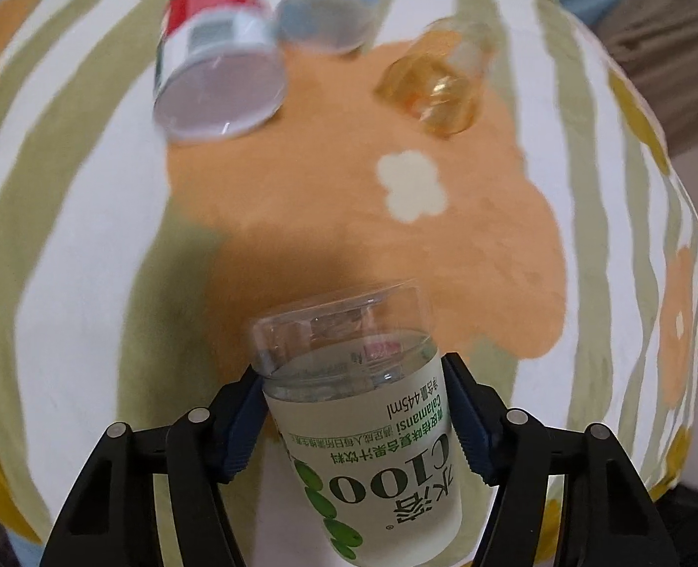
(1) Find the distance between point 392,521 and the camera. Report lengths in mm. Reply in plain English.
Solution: Relative to the camera, point 392,521 sits at a depth of 72 mm.
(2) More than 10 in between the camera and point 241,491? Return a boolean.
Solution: false
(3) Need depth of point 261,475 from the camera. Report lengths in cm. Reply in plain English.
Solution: The depth of point 261,475 is 11.5 cm.
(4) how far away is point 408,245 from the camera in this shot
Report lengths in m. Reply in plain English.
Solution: The camera is separated from point 408,245 by 0.154 m.
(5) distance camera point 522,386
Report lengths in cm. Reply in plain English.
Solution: From the lens, point 522,386 is about 16.5 cm away.
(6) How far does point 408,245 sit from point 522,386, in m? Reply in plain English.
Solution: The segment joining point 522,386 and point 408,245 has a length of 0.118 m.
